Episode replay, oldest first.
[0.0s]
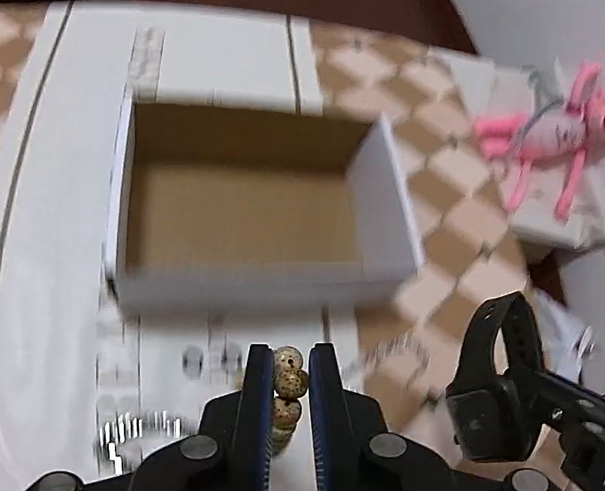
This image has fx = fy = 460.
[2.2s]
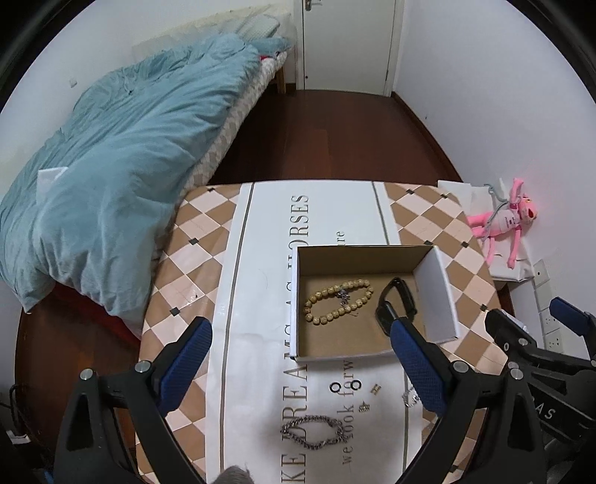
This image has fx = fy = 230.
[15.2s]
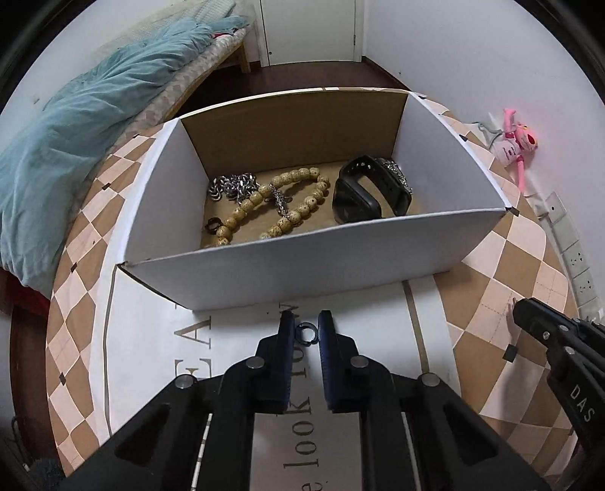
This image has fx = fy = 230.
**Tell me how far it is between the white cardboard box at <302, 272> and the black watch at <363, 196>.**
roughly 0.059 m

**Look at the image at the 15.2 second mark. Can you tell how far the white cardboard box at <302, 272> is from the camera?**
roughly 0.099 m

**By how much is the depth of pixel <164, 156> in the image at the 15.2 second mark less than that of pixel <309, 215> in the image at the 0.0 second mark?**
0.233 m

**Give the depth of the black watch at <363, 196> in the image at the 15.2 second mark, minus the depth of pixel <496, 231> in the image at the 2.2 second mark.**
-0.483 m

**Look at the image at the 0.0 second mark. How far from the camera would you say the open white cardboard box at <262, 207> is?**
roughly 0.333 m

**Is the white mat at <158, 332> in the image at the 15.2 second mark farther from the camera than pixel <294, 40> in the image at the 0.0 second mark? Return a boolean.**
false

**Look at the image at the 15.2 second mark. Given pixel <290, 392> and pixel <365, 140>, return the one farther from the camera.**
pixel <365, 140>

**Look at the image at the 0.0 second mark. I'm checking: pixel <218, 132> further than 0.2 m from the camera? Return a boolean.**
true

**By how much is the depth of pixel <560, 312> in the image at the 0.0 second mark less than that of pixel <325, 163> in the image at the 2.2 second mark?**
0.397 m

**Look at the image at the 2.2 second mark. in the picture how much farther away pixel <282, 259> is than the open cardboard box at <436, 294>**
roughly 0.083 m

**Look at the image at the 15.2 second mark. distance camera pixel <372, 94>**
roughly 0.132 m

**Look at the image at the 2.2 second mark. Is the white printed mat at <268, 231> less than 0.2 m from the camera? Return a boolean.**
false

